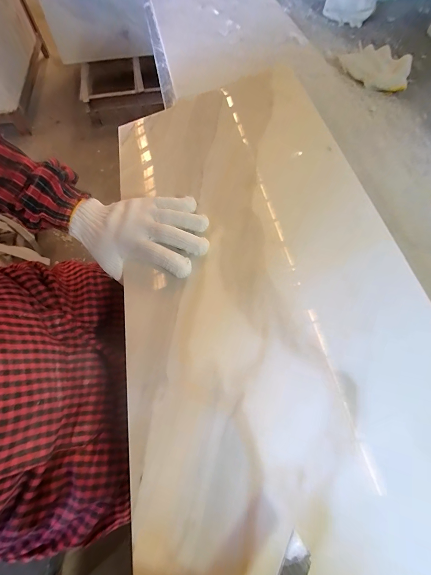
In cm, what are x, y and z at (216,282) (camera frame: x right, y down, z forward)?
(0.1, -0.6, 29.6)

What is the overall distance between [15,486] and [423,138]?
0.699 metres

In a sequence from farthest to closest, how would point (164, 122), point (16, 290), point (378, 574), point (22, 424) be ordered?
point (164, 122) > point (16, 290) > point (22, 424) > point (378, 574)

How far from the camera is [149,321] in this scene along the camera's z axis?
0.297 meters

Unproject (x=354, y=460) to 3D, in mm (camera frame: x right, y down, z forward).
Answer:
(110, 137, 207)

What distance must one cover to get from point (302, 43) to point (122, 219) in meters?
0.573

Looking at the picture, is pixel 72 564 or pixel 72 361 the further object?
pixel 72 564

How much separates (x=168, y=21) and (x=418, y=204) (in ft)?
2.429

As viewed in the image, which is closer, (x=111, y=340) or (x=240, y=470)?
(x=240, y=470)

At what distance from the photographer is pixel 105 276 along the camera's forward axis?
15.25 inches

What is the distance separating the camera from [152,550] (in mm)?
212

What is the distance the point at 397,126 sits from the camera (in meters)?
0.420

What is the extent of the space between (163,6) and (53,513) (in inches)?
42.67

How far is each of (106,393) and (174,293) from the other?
169 mm

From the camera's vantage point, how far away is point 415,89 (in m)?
0.455

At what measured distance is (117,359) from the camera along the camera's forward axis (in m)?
0.361

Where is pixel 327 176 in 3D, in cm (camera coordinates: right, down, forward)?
(14.4, -14.3, 33.5)

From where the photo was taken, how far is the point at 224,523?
0.672ft

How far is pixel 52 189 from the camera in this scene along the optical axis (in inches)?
12.08

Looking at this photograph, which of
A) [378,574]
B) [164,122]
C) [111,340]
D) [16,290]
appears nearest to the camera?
[378,574]

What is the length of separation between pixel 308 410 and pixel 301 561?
97mm

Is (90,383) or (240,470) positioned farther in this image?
(90,383)

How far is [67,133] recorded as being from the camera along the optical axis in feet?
5.812
